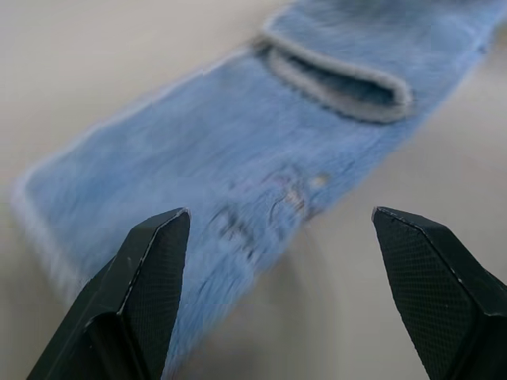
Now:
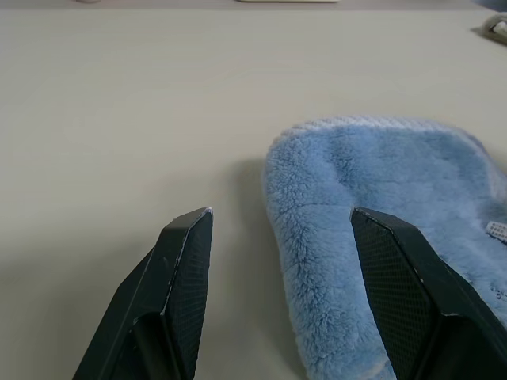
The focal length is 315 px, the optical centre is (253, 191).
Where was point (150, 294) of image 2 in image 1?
on the gripper
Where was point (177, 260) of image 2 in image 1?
on the gripper
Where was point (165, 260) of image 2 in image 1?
on the gripper
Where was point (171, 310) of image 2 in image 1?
on the gripper
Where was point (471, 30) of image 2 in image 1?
out of view
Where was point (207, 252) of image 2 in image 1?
on the gripper
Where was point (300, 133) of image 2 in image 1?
moved
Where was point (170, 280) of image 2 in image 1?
on the gripper
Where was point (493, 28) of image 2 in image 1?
out of view
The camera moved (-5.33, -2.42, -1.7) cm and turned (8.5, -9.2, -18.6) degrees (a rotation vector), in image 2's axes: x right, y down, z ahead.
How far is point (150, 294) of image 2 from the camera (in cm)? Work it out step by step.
Same point in image 1: it moves with the camera, so can't triangulate
Depth by eye: about 6.2 cm
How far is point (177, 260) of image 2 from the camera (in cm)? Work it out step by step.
Same point in image 1: it moves with the camera, so can't triangulate
Depth by eye: about 6.9 cm
